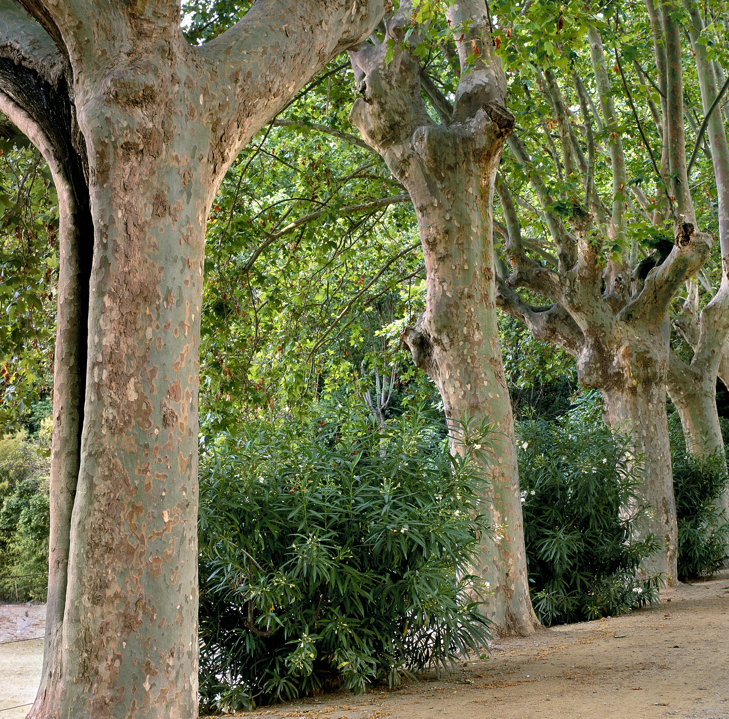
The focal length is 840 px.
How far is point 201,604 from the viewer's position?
5.53 meters

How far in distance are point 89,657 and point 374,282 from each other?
415 inches

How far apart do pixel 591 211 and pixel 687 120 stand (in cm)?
636

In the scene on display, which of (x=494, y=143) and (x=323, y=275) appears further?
(x=323, y=275)

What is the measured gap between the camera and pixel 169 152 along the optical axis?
4.20 metres

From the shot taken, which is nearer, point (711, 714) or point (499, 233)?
point (711, 714)

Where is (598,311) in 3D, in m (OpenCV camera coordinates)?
(3.13, -0.64, 11.10)

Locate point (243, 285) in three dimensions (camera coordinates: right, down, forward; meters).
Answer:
(-1.62, -0.99, 11.38)

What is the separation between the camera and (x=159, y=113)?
13.8ft

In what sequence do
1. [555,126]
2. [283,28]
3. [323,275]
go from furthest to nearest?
[323,275] > [555,126] > [283,28]

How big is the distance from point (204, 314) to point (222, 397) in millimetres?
1119

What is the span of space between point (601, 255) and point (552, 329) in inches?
51.9

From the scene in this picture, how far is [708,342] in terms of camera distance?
45.3 ft

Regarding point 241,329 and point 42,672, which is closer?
point 42,672

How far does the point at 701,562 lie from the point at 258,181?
8.72 meters

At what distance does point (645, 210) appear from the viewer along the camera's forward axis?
13.4m

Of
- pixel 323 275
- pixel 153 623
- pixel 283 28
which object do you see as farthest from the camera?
pixel 323 275

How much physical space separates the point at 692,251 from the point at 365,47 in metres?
4.77

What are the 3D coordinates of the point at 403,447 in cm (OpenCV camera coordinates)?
(27, 62, 585)

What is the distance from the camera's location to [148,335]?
398cm

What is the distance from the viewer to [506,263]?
12.2 metres

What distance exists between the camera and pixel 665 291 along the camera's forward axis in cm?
1098

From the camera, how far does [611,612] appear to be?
9200 mm
